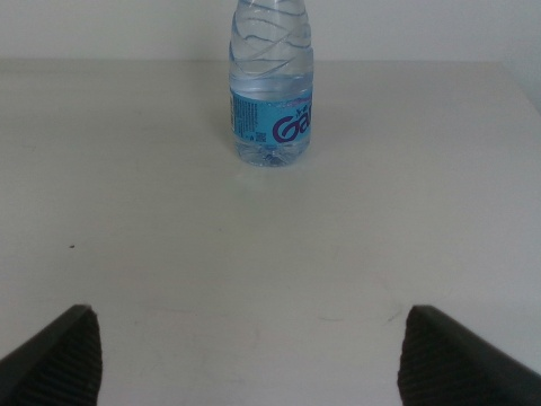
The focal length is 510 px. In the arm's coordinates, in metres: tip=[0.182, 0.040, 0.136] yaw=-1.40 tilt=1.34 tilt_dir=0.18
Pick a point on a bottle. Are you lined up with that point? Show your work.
Bottle: at (272, 51)
Spot straight below the gripper: below the picture
Offset right in the picture ≈ 0.025 m
Offset up in the picture ≈ 0.294 m
Picture right, in the arm's axes = (cos(yaw), sin(yaw)) = (cos(-1.40), sin(-1.40)) = (0.170, -0.985)
Picture up, in the arm's axes = (-sin(yaw), cos(yaw)) = (0.985, 0.170)
Move = offset right * picture right + offset up * picture up = 0.025 * (0.170, -0.985) + 0.294 * (0.985, 0.170) = (0.294, 0.025) m
Goal = tip + move = (0.182, 0.040) + (0.294, 0.025) = (0.476, 0.065) m
Length of the move = sqrt(0.294^2 + 0.025^2) = 0.295 m
Lined up (within 0.02 m)? 0.295 >= 0.02, so no
